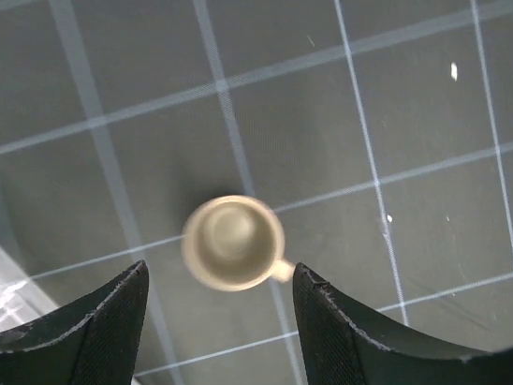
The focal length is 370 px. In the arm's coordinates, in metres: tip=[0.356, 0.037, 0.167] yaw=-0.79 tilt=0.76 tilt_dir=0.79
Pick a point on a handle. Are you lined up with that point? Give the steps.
Handle: at (282, 271)
Spot straight below the gripper: (224, 225)
Gap right in the picture ≈ 0.043 m
Gap up in the picture ≈ -0.028 m
Picture right, in the arm's axes = (cos(yaw), sin(yaw)) = (cos(-0.79), sin(-0.79)) = (0.704, -0.710)
Picture up, in the arm's axes = (-sin(yaw), cos(yaw)) = (0.710, 0.704)
Move = gap right * picture right + gap up * picture up = 0.043 * (0.704, -0.710) + (-0.028) * (0.710, 0.704) = (0.010, -0.050) m
Target = tip + move = (0.356, 0.037) + (0.010, -0.050) = (0.366, -0.013) m
Distance to move = sqrt(0.010^2 + (-0.050)^2) = 0.051 m
Lined up (within 0.02 m)? 0.051 >= 0.02, so no
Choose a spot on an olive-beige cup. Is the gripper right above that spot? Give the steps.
Olive-beige cup: at (232, 244)
Spot straight below the gripper: (224, 225)
Gap right in the picture ≈ 0.007 m
Gap up in the picture ≈ -0.016 m
Picture right, in the arm's axes = (cos(yaw), sin(yaw)) = (cos(-0.79), sin(-0.79)) = (0.704, -0.710)
Picture up, in the arm's axes = (-sin(yaw), cos(yaw)) = (0.710, 0.704)
Move = gap right * picture right + gap up * picture up = 0.007 * (0.704, -0.710) + (-0.016) * (0.710, 0.704) = (-0.006, -0.016) m
Target = tip + move = (0.356, 0.037) + (-0.006, -0.016) = (0.350, 0.021) m
Distance to move = sqrt((-0.006)^2 + (-0.016)^2) = 0.017 m
Lined up (within 0.02 m)? 0.017 < 0.02, so yes
